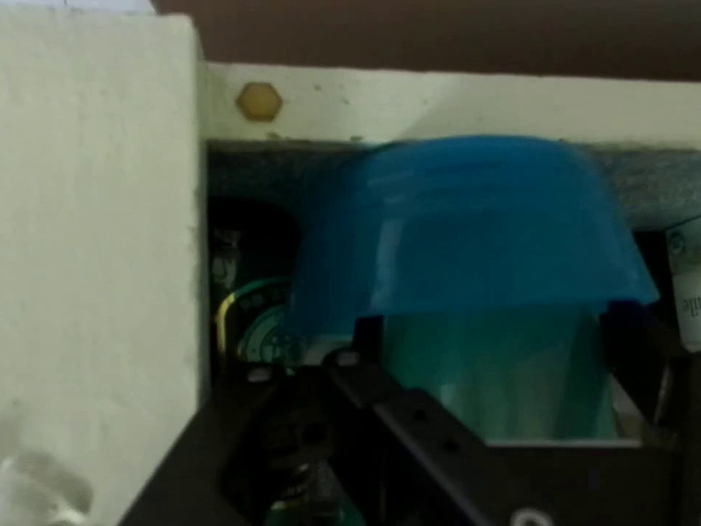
1. Of the translucent blue container at pixel x=478, y=226 and the round green label at pixel x=261, y=322, which sits deeper in the scene? Answer in a sentence.
Of the translucent blue container at pixel x=478, y=226 and the round green label at pixel x=261, y=322, the one with the larger depth is the round green label.
2. Distance from the cabinet post at pixel x=76, y=241 to the cabinet shelf at pixel x=507, y=109? Use centimeters. Answer in a sentence.
The vector from the cabinet shelf at pixel x=507, y=109 to the cabinet post at pixel x=76, y=241 has a length of 12 cm.
3. How far from the round green label at pixel x=261, y=322 is the translucent blue container at pixel x=478, y=226? Use centimeters. Answer in a sentence.
A string stretched from the translucent blue container at pixel x=478, y=226 to the round green label at pixel x=261, y=322 would measure 9 cm.
